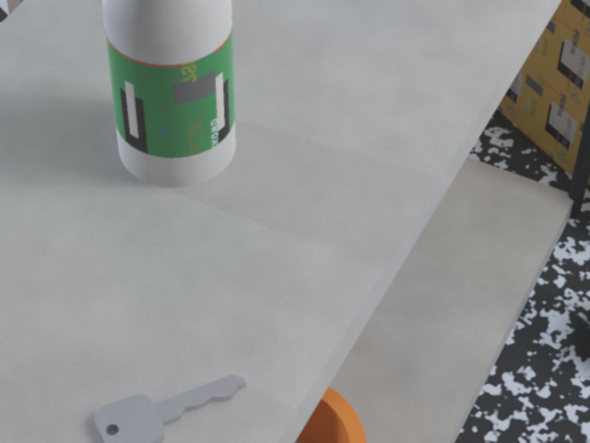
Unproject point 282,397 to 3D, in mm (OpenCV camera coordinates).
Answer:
(-4, 55, 439)

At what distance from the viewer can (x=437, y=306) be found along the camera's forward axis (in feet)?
2.660

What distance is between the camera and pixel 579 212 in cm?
87.8

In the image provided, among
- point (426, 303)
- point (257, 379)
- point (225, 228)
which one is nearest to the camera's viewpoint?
point (257, 379)

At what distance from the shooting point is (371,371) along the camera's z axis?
0.779 m

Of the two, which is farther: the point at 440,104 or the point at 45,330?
the point at 440,104

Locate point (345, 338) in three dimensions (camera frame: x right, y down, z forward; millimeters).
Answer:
(16, 38, 460)

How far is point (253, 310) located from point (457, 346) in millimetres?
348

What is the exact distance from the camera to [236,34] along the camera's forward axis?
1.824 feet

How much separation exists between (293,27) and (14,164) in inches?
5.02

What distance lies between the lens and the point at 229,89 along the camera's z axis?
1.585 feet

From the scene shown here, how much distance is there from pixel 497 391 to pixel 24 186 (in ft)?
1.233

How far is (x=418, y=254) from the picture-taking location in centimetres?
83.7

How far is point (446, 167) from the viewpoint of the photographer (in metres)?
0.509

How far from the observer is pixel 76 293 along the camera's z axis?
467 mm

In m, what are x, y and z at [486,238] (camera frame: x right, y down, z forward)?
(0.115, 0.010, 0.847)

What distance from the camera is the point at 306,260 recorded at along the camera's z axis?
18.79 inches

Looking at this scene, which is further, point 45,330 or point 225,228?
point 225,228

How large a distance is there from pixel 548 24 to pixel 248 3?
33.8 centimetres

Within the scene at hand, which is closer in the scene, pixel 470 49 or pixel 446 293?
pixel 470 49

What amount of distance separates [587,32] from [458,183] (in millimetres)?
123

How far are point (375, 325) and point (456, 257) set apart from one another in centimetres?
7.2

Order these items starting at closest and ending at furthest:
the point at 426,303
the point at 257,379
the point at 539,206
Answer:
1. the point at 257,379
2. the point at 426,303
3. the point at 539,206
